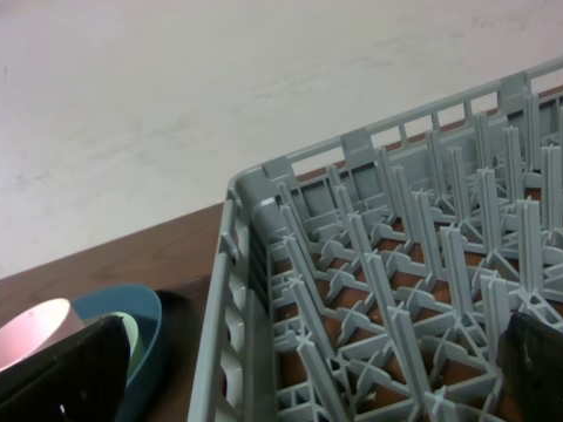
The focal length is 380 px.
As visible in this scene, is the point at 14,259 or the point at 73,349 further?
the point at 14,259

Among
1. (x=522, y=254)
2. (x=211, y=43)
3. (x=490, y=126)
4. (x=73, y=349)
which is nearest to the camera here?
(x=73, y=349)

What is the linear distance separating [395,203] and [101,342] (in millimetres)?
373

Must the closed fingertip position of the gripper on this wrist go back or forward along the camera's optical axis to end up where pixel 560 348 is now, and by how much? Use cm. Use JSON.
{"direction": "back", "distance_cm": 2.3}

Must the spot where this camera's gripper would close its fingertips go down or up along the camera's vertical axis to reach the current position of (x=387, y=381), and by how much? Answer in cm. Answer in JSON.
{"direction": "down", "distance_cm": 8.0}

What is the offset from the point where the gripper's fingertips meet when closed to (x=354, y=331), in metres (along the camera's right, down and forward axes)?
(0.053, 0.063, 0.211)

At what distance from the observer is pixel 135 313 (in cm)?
39.9

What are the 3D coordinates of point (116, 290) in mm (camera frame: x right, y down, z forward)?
(-173, 84, 415)

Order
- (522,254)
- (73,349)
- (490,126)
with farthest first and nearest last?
(490,126) → (522,254) → (73,349)

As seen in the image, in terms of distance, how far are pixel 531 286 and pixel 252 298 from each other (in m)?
0.213

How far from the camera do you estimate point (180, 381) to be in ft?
1.112

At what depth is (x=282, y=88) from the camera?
55.7 cm

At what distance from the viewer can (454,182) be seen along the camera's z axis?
356mm

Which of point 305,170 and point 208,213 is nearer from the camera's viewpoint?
point 305,170

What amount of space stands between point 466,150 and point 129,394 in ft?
1.300

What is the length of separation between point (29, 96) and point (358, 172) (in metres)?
0.485

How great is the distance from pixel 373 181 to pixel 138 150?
0.369 metres

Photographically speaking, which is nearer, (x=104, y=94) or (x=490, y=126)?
(x=490, y=126)

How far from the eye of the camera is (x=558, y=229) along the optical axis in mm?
300

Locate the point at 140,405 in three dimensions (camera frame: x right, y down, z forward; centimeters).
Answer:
(-11.0, 15.2, 30.6)

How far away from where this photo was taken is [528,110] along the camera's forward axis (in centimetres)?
36.5

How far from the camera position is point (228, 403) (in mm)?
202

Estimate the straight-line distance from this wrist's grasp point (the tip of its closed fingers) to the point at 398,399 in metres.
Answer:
0.183

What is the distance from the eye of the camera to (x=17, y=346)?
0.331m

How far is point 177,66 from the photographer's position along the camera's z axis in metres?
0.546

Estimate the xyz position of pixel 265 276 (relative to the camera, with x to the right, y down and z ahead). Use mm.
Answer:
(-15, 66, 388)

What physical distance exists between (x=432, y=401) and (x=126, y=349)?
19.1 centimetres
